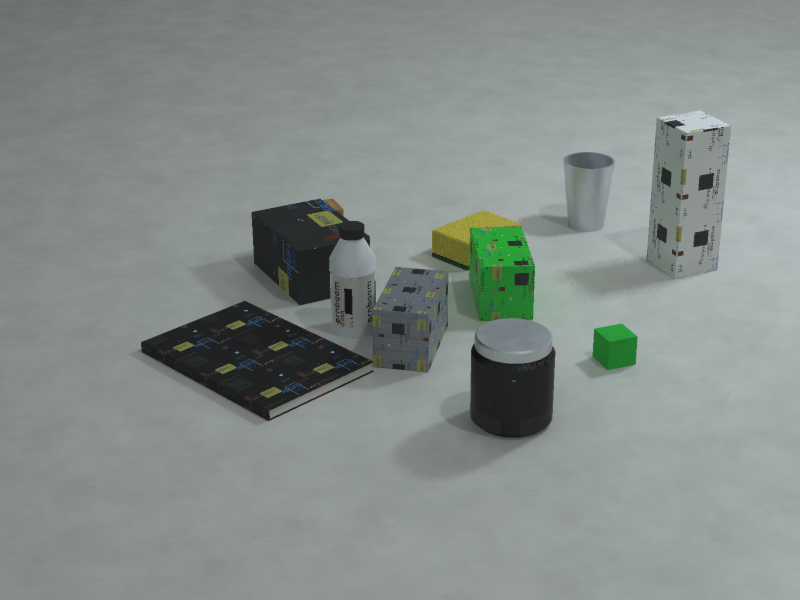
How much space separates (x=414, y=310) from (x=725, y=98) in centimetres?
115.5

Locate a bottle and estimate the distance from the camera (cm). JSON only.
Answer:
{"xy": [352, 283], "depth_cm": 174.9}

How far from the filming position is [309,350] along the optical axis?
5.662 ft

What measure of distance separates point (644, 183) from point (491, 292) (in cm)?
53.7

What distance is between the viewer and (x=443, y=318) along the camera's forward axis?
1.773 meters

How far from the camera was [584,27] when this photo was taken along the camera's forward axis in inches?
120.25

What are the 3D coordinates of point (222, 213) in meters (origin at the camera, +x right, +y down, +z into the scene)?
(-0.258, -0.126, 2.146)

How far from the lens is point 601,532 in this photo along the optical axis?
1411 mm

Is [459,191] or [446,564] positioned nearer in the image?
[446,564]

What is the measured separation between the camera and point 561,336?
1.784m

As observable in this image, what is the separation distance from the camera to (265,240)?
192.6 centimetres

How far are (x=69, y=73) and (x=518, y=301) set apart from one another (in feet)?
4.296

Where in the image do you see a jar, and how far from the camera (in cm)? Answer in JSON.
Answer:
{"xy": [512, 377], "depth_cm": 153.2}

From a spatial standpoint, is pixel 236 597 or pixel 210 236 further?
pixel 210 236

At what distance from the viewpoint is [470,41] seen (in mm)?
2964

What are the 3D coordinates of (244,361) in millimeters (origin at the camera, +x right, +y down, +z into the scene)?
(-179, 71, 1702)

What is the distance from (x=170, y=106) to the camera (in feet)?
8.524

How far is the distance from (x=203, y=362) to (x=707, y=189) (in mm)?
685

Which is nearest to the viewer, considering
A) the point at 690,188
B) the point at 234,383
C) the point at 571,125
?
the point at 234,383
